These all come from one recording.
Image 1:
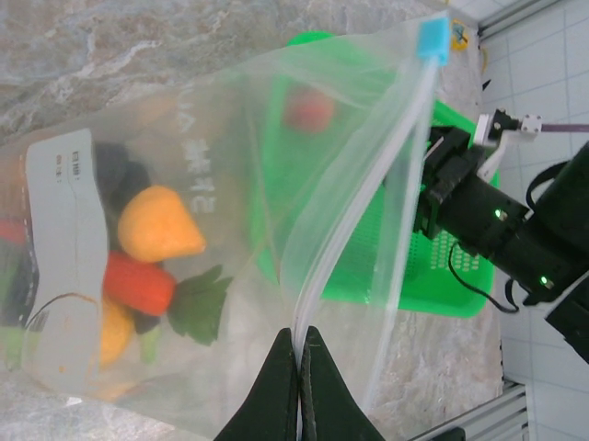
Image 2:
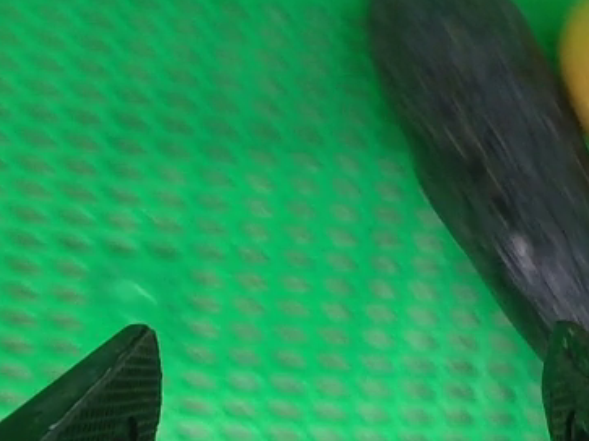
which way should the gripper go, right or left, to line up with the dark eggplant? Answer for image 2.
right

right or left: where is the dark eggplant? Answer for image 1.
left

